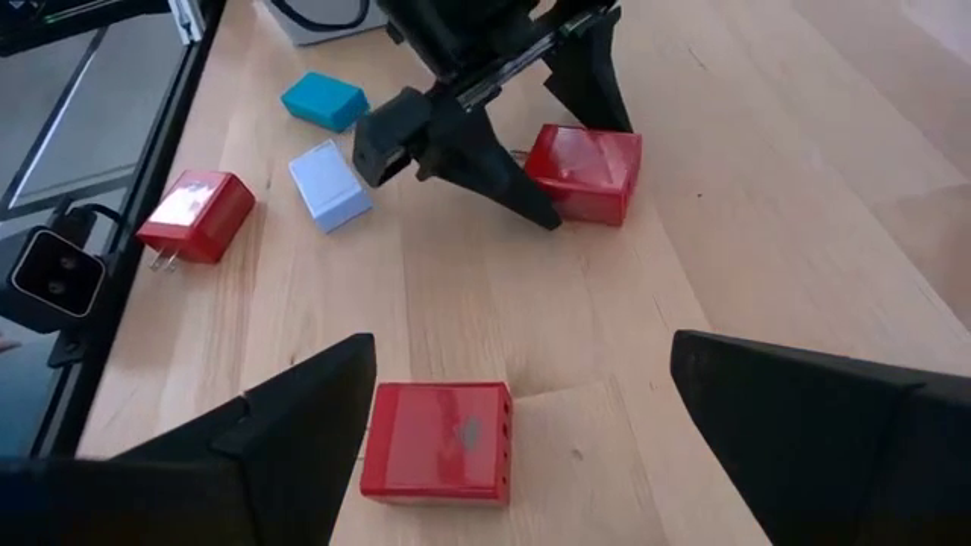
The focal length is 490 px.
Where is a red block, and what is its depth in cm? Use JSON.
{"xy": [440, 446], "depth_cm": 19.2}
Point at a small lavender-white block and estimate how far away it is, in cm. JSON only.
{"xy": [336, 196], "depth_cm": 30.1}
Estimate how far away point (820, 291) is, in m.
0.22
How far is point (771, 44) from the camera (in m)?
0.32
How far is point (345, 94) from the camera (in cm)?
36.0
